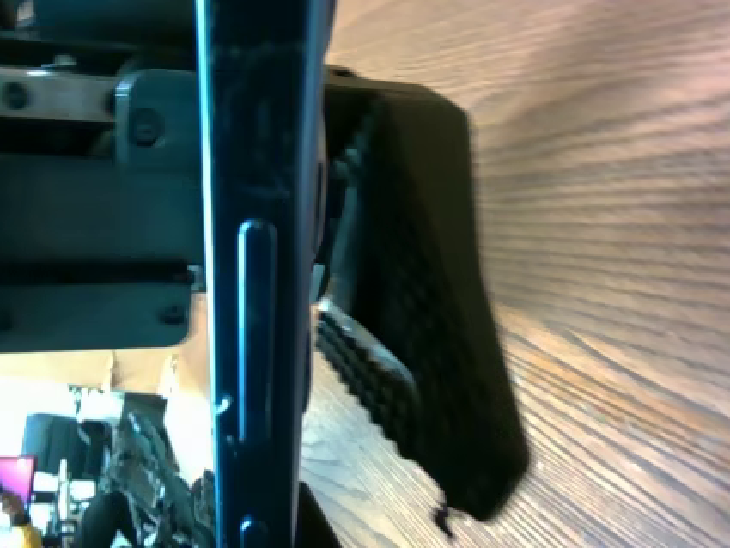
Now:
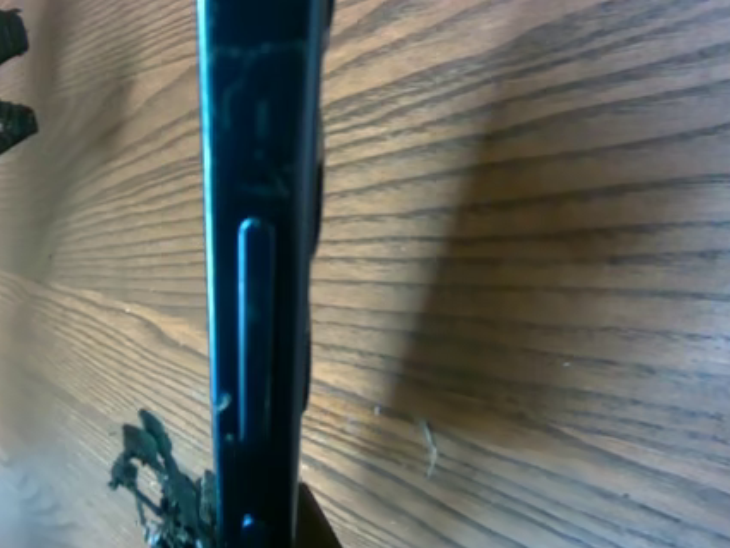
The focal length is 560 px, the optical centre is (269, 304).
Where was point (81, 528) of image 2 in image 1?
[346, 467]
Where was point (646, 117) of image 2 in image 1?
out of view
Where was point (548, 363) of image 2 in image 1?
out of view
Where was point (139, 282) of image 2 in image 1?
hidden
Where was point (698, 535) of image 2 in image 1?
out of view
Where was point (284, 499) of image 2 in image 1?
on the gripper
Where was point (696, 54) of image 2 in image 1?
out of view
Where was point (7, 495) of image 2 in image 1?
hidden
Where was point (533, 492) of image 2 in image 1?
out of view
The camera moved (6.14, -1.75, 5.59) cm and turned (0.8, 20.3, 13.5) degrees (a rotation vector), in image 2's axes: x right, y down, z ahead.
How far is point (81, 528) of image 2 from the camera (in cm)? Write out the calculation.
Match in image 1: (346, 467)
Lens distortion: small
With the camera's turn undone = (346, 467) rotated by (-0.8, -20.3, -13.5) degrees = (185, 477)
Parallax in x = 185 - 81 = 104 px
Pixels from centre = 185 - 269 = -84 px
Depth = (focal length * move right - pixels from centre * move ahead) / parallax = (560 * 6.14 - (-84) * 5.59) / 104 = (3438.4 - (-469.56)) / 104 = 3907.96 / 104 = 37.6 cm
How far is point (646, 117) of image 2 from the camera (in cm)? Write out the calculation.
Match in image 1: out of view, so can't triangulate
Estimated depth ≈ 12.4 cm
